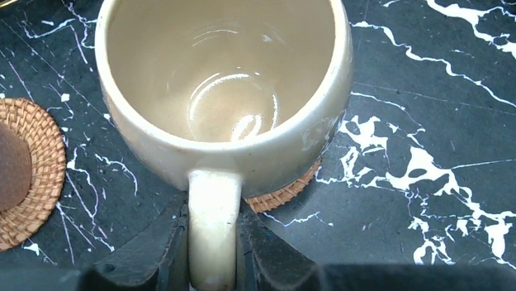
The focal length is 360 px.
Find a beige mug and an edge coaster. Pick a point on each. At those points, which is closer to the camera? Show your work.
Beige mug: pixel (223, 33), depth ≈ 16.5 cm
Edge coaster: pixel (19, 221), depth ≈ 22.8 cm
Compare the depths: 16.5 < 22.8
Answer: beige mug
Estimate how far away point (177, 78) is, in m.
0.171
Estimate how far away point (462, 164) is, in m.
0.196
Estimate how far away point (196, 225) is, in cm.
10.6
